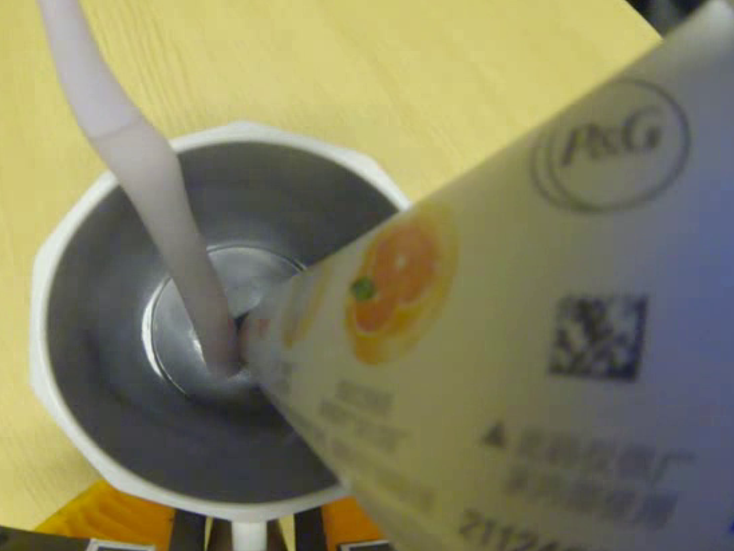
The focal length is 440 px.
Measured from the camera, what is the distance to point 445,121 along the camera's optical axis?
0.937 feet

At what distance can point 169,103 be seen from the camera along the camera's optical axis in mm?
226

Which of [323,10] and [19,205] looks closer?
[19,205]

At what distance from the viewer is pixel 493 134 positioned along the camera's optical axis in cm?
29.6

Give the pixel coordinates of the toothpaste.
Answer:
[569,338]

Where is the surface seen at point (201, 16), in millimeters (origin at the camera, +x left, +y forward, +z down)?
(109, 244, -220)

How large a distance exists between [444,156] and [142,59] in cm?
22.2

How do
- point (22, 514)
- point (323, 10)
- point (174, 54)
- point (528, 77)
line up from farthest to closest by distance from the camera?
point (528, 77) → point (323, 10) → point (174, 54) → point (22, 514)

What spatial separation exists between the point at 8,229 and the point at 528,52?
0.463 m

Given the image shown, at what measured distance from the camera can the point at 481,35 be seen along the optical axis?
327 millimetres

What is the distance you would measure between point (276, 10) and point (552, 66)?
272mm

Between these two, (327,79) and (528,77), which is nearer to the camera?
(327,79)

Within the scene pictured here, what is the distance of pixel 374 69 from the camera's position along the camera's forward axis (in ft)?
0.906

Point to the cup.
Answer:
[107, 334]

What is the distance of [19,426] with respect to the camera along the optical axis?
172 millimetres

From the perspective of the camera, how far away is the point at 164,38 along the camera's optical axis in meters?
0.232

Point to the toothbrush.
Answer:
[103,98]

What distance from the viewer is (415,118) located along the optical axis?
27.8 cm

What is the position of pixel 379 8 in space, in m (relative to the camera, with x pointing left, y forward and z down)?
(-0.028, 0.296, -0.251)

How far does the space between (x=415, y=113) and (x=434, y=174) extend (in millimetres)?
54
